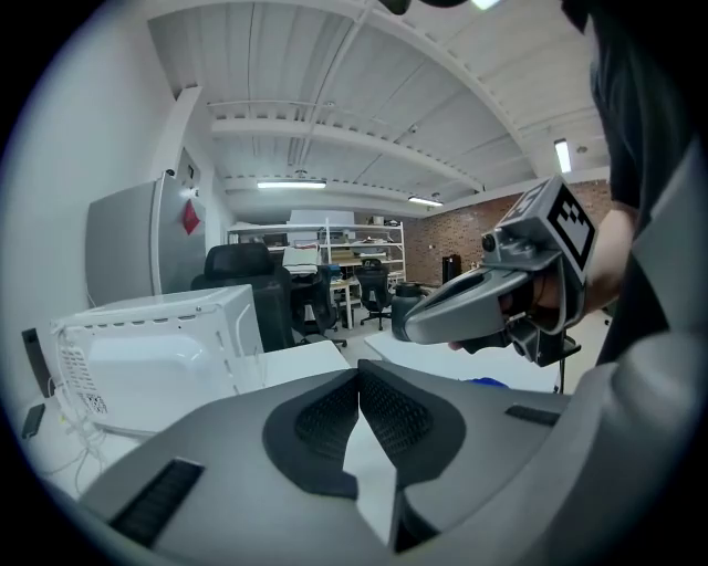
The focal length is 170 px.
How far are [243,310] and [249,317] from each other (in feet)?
0.168

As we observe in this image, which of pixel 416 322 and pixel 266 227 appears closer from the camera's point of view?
pixel 416 322

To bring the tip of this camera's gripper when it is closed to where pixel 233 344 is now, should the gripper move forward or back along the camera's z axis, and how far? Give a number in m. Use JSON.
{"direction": "forward", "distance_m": 0.094}

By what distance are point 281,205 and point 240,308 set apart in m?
3.611

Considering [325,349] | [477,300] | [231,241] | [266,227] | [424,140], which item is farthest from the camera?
[266,227]

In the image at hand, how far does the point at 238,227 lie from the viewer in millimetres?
2690

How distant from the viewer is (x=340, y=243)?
3.476 m

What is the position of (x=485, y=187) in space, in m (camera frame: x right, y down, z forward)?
(3.654, -2.636, 3.658)

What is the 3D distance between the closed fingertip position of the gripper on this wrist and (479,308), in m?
0.083

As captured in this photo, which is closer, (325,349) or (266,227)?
(325,349)

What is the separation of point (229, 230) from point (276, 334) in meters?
2.711

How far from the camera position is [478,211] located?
3.917m

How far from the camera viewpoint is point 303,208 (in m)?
3.562

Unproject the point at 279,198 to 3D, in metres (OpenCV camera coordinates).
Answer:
(-1.621, -1.733, 3.138)

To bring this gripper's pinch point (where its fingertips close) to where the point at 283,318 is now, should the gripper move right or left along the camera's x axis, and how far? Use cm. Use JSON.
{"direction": "left", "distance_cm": 39.3}

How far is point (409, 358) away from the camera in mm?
482

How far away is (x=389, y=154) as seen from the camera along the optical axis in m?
2.249

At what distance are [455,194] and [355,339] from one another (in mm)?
4838

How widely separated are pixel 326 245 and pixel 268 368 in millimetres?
2949

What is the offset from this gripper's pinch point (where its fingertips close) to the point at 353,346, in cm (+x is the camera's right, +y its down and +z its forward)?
(-4.2, 82.1, 198.6)

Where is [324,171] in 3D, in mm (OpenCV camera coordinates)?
(-611, -2117, 2888)

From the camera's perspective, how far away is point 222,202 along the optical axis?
7.722ft

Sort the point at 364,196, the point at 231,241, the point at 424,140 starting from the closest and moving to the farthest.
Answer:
the point at 424,140 → the point at 231,241 → the point at 364,196

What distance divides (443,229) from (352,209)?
2977 millimetres

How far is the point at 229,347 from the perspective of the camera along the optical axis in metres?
0.193

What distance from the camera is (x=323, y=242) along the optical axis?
348.5 cm
